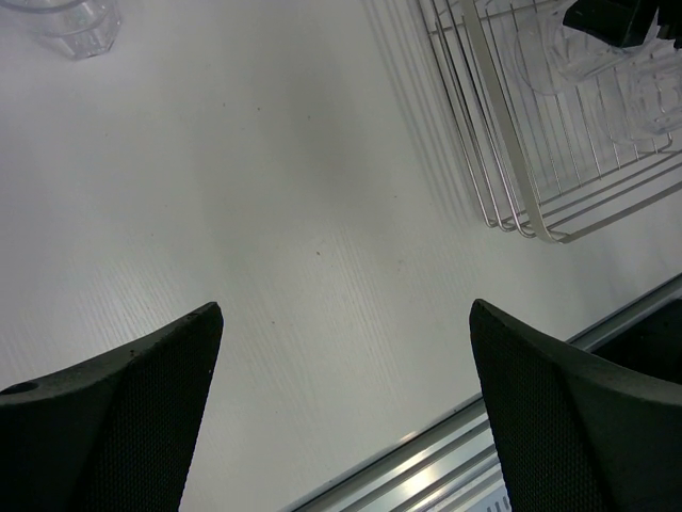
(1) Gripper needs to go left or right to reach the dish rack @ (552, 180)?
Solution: The answer is right.
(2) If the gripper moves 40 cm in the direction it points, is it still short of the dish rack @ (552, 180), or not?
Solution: no
